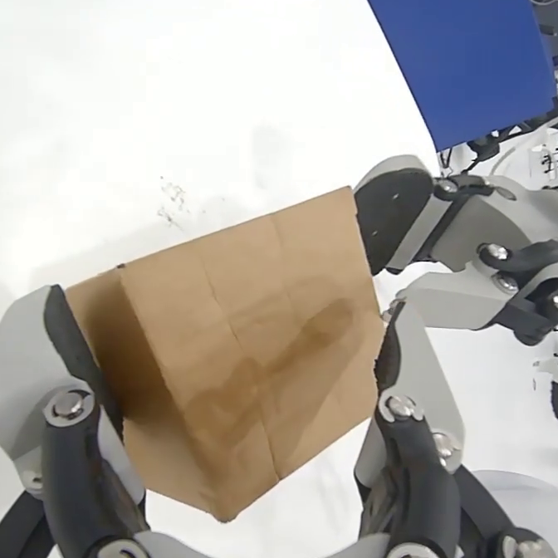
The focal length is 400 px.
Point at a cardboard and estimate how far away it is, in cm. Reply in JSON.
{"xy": [236, 345], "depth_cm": 11.8}
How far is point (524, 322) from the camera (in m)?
0.161
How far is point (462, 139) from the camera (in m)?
1.106
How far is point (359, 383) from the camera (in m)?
0.145
